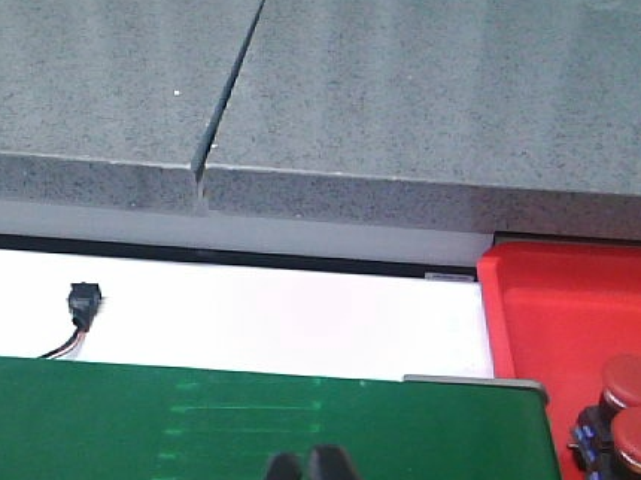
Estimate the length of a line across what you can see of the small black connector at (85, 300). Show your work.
Actual size ≈ 3.7 cm
Edge pixels: (85, 283), (85, 331)
Size in the image = 331 − 283 = 48 px
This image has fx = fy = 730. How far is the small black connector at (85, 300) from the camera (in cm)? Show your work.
Depth = focal length × actual size / size in the image = 730 × 3.7 / 48 = 56.3 cm
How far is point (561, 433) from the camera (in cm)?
46.5
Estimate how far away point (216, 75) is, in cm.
62.6
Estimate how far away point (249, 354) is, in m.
0.515
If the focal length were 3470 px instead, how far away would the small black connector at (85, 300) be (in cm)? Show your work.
Depth = focal length × actual size / size in the image = 3470 × 3.7 / 48 = 267.5 cm
